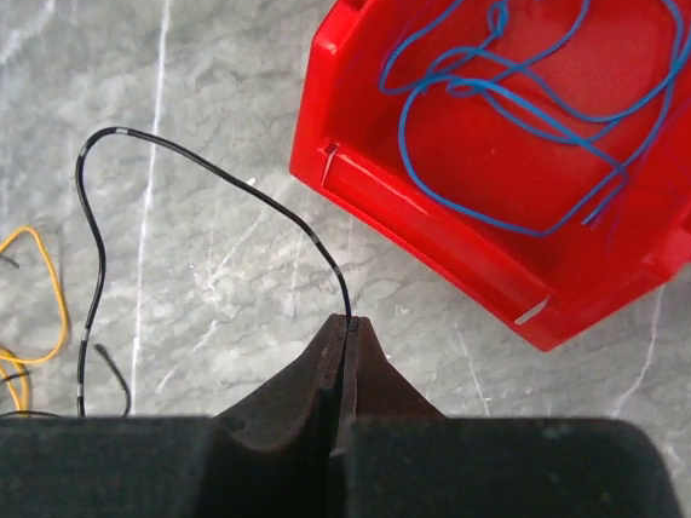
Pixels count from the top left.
I'd like the distance from the camera to the point at [376, 185]. Use cm. Just the number.
18.5
I'd like the distance from the camera to the point at [484, 317]. Use cm. Just the number.
22.4
I'd like the distance from the camera to the point at [671, 254]. Use cm. Just the number.
13.8
I'd like the distance from the camera to the point at [604, 358]. Use cm. Just the number.
21.6
